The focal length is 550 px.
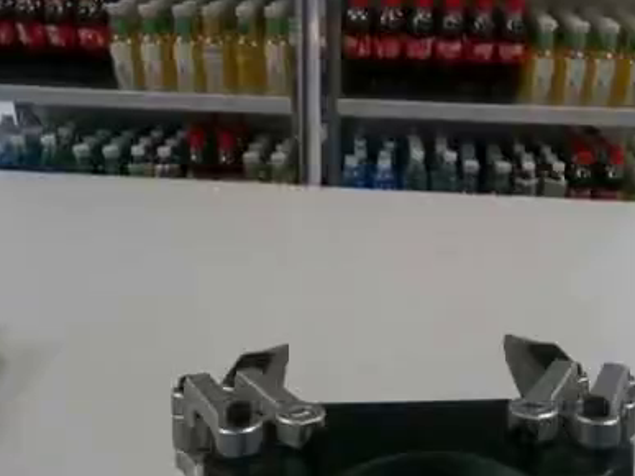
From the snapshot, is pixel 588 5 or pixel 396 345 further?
pixel 588 5

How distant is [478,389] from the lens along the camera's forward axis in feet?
1.114

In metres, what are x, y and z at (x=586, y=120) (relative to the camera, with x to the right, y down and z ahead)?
(0.637, -0.278, 1.217)

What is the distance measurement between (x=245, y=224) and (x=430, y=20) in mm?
876

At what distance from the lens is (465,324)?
40.1cm

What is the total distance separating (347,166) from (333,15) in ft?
1.161

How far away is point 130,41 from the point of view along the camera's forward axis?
4.318 feet

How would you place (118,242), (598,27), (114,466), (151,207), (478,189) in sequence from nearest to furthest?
(114,466), (118,242), (151,207), (598,27), (478,189)

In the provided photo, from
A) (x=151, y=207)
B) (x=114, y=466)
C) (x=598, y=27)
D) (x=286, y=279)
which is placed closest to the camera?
(x=114, y=466)

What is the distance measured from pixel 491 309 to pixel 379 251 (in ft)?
0.412

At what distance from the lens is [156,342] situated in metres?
0.394

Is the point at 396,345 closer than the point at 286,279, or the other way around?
the point at 396,345

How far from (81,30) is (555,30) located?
1.088 meters

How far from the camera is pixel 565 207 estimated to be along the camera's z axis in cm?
58.8

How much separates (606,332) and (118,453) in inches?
13.21

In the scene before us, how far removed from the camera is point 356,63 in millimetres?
1276

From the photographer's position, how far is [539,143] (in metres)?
1.423

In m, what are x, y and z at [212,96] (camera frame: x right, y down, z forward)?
(-0.240, -0.331, 1.312)

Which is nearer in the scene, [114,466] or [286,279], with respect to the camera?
[114,466]

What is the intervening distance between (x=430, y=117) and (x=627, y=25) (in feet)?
1.624

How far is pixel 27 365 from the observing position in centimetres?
37.7

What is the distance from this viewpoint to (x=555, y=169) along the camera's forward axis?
128.8 cm

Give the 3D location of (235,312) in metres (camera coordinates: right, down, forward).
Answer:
(-0.061, 0.057, 0.424)
